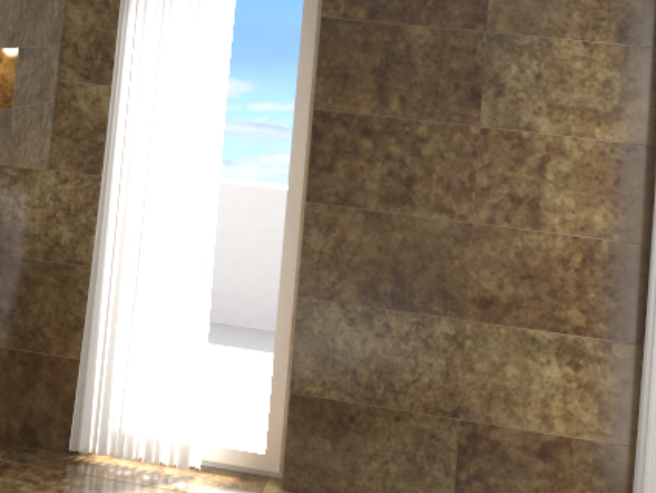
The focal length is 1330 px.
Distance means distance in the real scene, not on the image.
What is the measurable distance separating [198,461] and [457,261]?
4.14ft

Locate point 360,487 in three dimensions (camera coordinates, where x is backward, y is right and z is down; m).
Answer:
(-5.47, 0.11, 0.86)

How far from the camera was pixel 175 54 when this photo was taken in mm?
5275

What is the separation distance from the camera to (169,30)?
5254mm

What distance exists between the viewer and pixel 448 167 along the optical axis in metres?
5.24

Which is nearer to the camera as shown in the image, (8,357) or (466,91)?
(466,91)

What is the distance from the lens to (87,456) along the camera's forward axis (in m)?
5.58

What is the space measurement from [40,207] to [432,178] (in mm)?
1567

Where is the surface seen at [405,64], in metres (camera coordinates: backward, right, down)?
(-5.20, 0.30, -0.69)

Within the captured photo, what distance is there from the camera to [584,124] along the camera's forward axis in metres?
5.16

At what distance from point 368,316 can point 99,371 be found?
42.2 inches

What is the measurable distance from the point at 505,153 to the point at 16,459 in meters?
2.20

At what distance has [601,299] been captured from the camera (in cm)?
525

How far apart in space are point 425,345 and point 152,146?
1.27 meters

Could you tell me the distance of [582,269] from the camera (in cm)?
525

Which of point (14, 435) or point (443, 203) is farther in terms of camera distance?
point (14, 435)

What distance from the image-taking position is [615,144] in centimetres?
516

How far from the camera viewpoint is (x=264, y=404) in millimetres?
6659

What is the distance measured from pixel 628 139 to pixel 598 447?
43.5 inches

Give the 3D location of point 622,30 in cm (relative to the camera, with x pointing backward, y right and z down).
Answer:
(-509, 110, -80)
